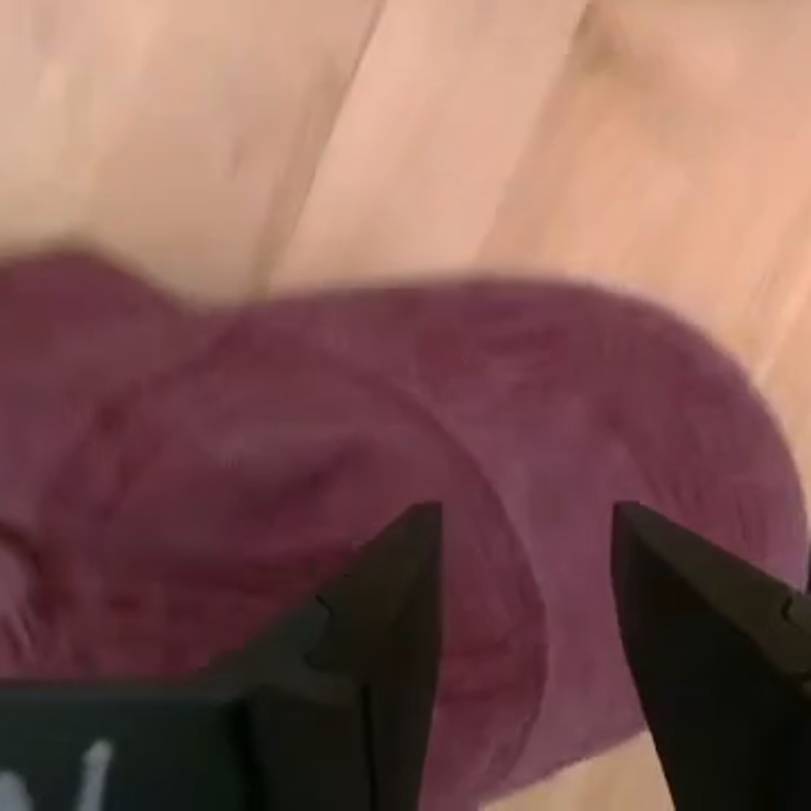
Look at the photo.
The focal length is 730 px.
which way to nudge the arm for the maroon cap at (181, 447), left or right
left

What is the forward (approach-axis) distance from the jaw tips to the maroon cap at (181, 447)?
7 cm

